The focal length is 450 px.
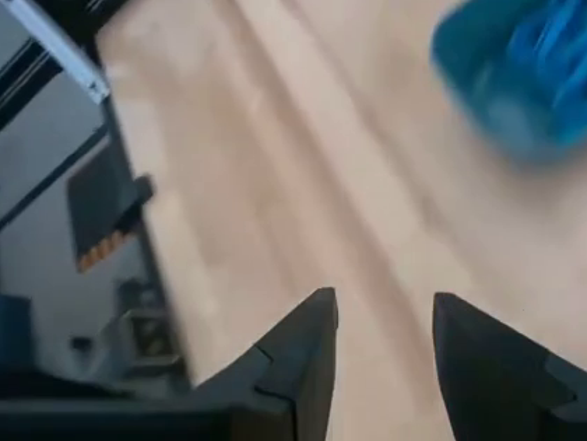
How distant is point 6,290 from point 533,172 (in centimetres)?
233.9

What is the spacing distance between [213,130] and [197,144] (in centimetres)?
2.0

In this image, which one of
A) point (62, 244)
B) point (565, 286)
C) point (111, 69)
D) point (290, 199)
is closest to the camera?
point (565, 286)

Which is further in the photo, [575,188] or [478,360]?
[575,188]

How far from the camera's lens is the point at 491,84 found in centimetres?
29.2

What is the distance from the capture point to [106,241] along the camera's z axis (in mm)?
1828

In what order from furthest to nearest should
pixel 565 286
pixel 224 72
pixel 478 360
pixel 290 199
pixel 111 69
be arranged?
pixel 111 69
pixel 224 72
pixel 290 199
pixel 565 286
pixel 478 360

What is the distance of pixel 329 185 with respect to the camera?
34.8cm

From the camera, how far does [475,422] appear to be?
0.251 feet

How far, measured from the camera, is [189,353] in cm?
37.9

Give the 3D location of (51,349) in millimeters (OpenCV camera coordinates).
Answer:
(-906, 486, 1804)

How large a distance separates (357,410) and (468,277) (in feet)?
0.368

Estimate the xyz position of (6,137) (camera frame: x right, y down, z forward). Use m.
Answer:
(-1.470, -0.424, 2.521)

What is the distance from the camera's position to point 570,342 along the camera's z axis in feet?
0.761

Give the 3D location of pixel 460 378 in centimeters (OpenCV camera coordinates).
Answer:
(3.2, 3.0, 8.3)

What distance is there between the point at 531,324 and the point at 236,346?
0.214 m

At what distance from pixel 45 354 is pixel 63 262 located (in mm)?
364

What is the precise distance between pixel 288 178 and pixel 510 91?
0.177 meters

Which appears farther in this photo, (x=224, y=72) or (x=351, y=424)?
(x=224, y=72)

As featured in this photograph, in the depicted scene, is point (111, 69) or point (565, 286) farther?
point (111, 69)

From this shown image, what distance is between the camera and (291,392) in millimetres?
60

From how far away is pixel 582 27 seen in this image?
9.51 inches

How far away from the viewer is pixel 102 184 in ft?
6.387
